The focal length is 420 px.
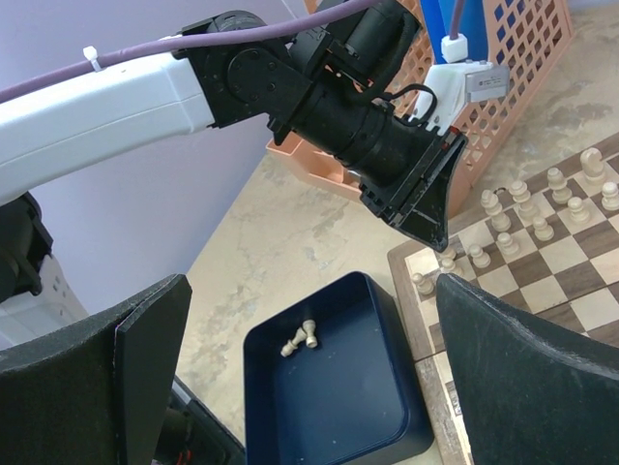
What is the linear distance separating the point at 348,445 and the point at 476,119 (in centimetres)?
38.2

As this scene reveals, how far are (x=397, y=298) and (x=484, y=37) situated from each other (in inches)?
12.07

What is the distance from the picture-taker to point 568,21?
52.5cm

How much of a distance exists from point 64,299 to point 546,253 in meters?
0.441

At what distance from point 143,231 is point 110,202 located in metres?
0.076

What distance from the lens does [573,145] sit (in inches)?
17.79

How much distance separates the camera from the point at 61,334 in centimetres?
9.2

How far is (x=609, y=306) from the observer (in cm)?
32.6

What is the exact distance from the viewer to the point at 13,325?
0.349 meters

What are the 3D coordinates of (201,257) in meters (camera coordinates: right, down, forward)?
(-0.208, 0.048, 0.814)

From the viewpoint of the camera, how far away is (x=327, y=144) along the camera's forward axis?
0.337 metres

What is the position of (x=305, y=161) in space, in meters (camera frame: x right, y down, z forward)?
(-0.007, -0.109, 0.647)

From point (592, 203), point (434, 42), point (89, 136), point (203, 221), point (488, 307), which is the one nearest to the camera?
point (488, 307)

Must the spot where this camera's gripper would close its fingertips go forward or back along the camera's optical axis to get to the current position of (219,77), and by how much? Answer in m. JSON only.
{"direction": "forward", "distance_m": 0.132}

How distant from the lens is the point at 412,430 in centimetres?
35.2

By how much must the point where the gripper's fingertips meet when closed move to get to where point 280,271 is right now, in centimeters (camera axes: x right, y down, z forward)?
(-4.6, 4.2, 49.4)

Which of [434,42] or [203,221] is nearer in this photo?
[434,42]

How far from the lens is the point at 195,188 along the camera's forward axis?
0.827 m

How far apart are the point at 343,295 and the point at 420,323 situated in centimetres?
10.6

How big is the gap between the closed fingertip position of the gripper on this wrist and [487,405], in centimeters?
6.9

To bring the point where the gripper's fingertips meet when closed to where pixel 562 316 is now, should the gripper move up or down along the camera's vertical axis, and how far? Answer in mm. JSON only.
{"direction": "down", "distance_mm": 52}

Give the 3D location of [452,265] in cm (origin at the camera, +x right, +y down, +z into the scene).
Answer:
(14.8, 3.5, 43.4)

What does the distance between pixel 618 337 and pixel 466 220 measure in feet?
0.599

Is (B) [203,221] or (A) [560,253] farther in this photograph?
(B) [203,221]

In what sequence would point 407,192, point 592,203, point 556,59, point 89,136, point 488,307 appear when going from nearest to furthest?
point 488,307, point 89,136, point 407,192, point 592,203, point 556,59

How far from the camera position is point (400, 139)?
1.138 ft

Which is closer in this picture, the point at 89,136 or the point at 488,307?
the point at 488,307
